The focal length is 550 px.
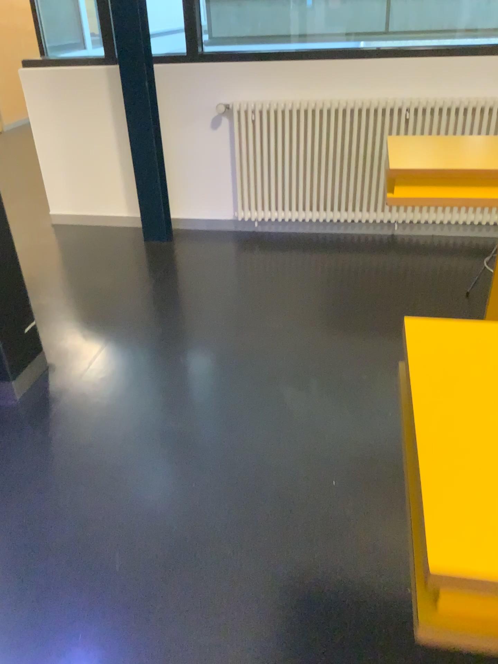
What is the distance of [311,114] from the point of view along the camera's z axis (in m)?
3.39

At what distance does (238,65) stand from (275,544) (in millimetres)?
2847

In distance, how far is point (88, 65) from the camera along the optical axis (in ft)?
11.7

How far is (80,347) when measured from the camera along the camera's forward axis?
2.62m

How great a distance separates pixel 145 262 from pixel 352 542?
2.35m

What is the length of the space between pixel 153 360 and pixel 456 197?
4.73 ft

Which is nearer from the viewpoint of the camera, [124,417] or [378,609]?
[378,609]

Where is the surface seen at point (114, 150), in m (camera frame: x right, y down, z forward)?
(-0.91, -1.19, 3.78)

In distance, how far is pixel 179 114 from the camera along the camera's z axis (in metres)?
3.59

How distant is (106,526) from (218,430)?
54 centimetres

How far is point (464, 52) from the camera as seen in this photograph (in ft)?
10.3

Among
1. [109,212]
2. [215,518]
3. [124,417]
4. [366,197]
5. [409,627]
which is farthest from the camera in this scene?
[109,212]

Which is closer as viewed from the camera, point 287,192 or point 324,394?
point 324,394

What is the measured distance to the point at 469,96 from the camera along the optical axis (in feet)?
10.5

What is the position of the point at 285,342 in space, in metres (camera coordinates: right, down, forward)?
(0.17, 0.08, 2.59)

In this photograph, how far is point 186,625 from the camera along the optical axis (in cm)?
142

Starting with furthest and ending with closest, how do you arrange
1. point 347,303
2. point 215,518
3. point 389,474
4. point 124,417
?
1. point 347,303
2. point 124,417
3. point 389,474
4. point 215,518

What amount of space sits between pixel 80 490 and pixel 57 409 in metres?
0.49

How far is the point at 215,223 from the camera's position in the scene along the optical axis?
3.90m

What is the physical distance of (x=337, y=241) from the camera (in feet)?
12.0

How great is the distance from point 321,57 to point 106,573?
299 cm

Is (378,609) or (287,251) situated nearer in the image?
(378,609)

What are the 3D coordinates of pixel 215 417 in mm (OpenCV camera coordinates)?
(-126, 359, 2145)
